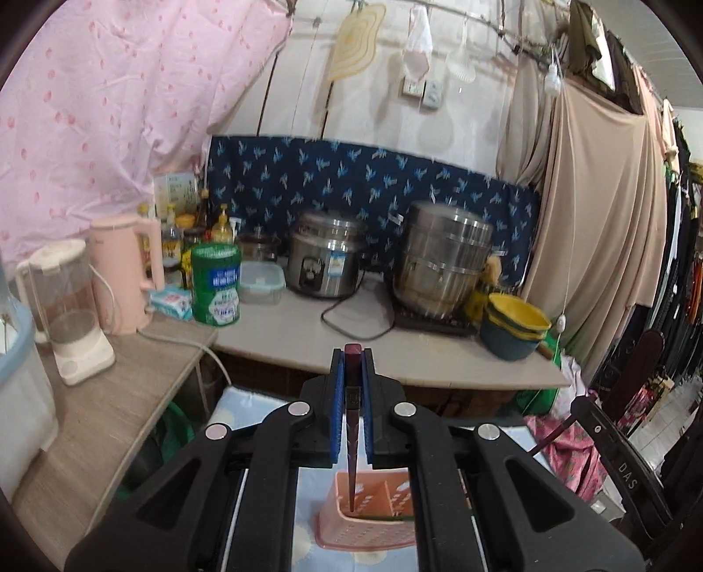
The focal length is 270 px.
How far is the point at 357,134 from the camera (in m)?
1.013

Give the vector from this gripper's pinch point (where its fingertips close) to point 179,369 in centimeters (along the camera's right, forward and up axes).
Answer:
(-32.3, 28.1, -12.2)

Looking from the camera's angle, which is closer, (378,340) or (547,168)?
(378,340)

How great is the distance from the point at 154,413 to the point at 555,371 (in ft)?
3.507

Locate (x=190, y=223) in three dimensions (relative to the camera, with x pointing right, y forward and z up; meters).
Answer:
(-0.600, 0.854, 0.228)

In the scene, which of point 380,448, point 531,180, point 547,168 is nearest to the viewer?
point 380,448

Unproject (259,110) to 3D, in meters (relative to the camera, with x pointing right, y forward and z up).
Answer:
(-0.411, 0.957, 0.766)

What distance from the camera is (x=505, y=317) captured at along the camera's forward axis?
27.13 inches

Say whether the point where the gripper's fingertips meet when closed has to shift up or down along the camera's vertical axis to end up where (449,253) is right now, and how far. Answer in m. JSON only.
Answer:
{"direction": "up", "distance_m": 0.122}

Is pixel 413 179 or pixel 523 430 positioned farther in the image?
pixel 413 179

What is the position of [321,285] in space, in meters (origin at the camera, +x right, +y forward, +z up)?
(-0.095, 0.823, 0.000)

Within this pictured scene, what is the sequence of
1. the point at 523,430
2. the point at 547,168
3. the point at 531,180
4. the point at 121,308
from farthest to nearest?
1. the point at 531,180
2. the point at 547,168
3. the point at 523,430
4. the point at 121,308

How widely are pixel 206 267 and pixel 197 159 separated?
67.5 centimetres

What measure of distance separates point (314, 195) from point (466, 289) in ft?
2.171

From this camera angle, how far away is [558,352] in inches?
34.06

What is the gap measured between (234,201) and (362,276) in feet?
2.091

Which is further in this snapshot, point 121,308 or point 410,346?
point 410,346

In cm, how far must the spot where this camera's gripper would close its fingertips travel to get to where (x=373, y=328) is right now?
64.4

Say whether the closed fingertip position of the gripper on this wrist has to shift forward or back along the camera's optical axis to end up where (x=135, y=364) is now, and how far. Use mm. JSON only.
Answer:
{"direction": "forward", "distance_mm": 247}

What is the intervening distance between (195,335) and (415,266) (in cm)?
60.0

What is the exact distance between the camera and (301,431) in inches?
2.78

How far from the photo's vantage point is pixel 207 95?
680 mm

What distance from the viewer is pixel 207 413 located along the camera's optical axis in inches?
24.53

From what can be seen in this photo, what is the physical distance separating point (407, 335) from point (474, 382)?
0.795 ft

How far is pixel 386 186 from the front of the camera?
987mm

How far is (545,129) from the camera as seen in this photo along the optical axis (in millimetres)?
800

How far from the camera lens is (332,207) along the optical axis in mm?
1032
